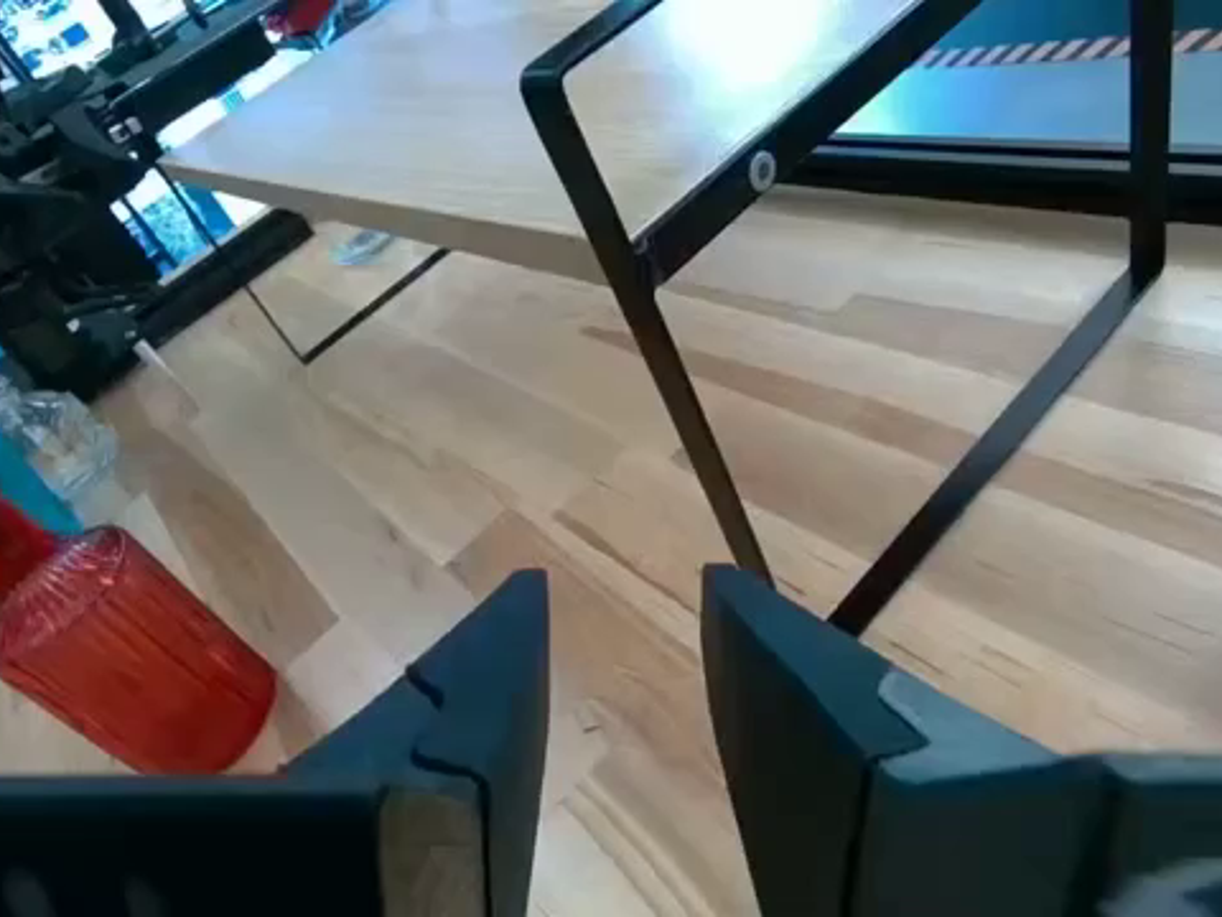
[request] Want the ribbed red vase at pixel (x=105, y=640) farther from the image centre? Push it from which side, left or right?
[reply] Right.
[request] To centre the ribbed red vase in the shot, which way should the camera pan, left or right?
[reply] Left.
